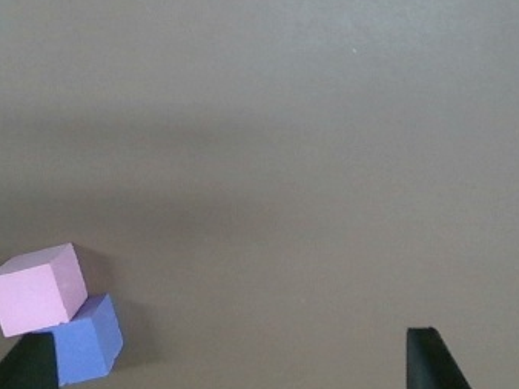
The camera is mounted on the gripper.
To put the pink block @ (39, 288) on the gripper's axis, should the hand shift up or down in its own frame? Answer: Down
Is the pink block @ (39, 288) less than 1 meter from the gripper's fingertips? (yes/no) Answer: Yes
